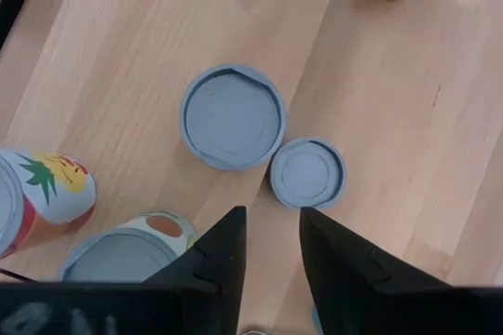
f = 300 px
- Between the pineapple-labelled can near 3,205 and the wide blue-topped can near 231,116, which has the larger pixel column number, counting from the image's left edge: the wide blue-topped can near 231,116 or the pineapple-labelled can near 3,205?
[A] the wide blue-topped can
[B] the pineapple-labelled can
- A
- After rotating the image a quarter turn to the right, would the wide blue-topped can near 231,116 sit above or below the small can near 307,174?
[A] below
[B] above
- B
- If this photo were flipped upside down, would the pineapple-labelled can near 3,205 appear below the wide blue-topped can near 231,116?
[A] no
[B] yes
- A
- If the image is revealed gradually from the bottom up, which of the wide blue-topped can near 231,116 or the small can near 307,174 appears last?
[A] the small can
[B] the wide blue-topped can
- B
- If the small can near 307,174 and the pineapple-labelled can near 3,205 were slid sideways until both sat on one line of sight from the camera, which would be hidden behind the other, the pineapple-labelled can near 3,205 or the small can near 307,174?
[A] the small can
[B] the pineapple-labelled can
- A
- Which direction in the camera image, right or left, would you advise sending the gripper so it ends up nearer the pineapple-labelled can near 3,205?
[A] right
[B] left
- B
